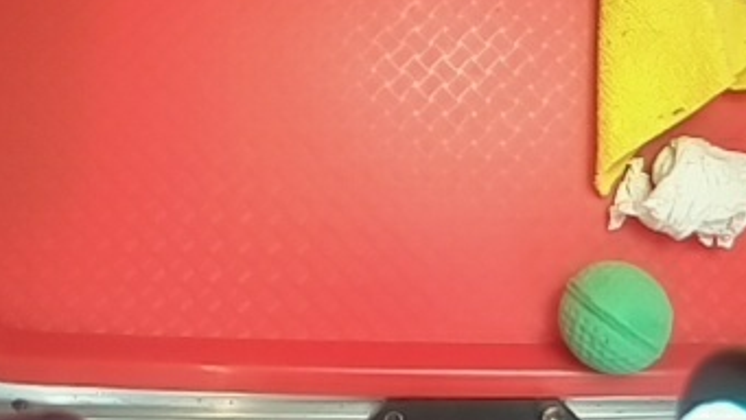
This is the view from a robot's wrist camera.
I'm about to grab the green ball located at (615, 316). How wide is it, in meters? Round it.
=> 0.04 m
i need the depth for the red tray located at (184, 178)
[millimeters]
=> 287 mm
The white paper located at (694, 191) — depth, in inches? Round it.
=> 10 in
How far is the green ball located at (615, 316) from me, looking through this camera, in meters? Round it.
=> 0.24 m
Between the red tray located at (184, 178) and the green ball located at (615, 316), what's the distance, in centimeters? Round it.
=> 17 cm
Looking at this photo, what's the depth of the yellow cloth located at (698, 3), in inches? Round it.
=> 10 in
